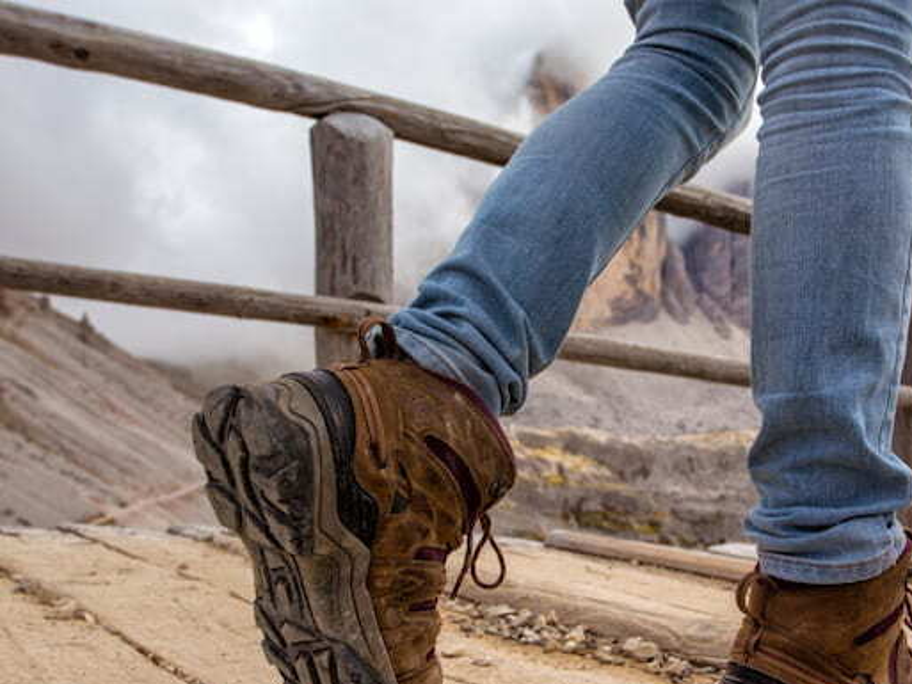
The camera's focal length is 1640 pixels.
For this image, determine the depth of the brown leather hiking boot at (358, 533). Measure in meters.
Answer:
1.292m
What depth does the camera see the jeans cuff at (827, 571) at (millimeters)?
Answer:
1396mm
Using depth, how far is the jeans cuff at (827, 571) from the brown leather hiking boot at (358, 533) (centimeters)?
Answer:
39.9cm
